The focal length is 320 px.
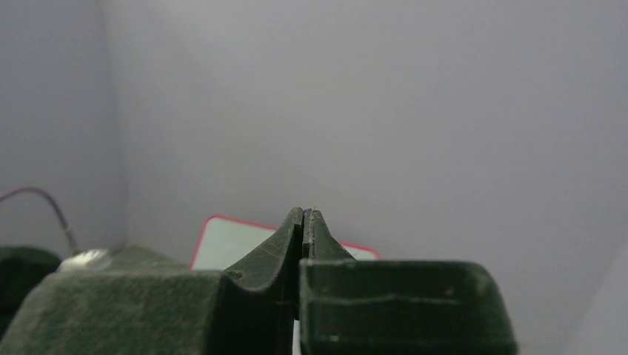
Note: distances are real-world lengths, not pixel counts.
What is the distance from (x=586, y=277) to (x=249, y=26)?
81.6 cm

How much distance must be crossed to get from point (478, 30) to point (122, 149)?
3.108ft

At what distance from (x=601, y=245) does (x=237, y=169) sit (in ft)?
2.477

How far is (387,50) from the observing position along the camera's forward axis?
1.934ft

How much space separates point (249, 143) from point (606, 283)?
29.04 inches

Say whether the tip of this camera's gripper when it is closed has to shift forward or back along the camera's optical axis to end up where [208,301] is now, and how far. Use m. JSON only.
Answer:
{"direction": "back", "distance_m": 0.118}

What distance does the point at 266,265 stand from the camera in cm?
8.0

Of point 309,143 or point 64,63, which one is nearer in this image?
point 309,143

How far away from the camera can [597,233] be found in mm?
556

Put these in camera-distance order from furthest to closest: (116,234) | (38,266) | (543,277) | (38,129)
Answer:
(116,234), (38,129), (543,277), (38,266)

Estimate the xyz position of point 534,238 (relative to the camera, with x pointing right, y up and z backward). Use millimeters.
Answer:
(402, -117, -597)

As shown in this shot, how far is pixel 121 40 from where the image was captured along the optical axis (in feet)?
2.655

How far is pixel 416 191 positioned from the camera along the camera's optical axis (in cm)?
65.4

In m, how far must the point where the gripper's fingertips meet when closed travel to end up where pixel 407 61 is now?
0.518

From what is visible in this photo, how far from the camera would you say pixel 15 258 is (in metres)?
0.407

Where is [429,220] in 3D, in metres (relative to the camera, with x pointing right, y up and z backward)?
(0.225, -0.092, -0.661)

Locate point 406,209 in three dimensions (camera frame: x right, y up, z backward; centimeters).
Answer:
(18.3, -7.1, -67.3)

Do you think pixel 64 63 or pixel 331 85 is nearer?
pixel 331 85

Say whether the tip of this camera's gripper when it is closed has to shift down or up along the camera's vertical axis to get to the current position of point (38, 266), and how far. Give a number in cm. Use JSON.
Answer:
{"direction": "down", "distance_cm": 10.2}

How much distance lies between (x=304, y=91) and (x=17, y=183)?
69.4cm

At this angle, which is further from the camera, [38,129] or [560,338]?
[38,129]

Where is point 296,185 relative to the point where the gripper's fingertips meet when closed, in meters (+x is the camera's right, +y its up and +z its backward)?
(-0.049, -0.003, -0.605)

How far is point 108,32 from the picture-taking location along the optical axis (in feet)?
2.681

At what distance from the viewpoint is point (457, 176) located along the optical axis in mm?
616

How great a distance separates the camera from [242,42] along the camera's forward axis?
2.263ft

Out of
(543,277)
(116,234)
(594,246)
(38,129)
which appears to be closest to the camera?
(594,246)

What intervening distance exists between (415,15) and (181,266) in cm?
90.5
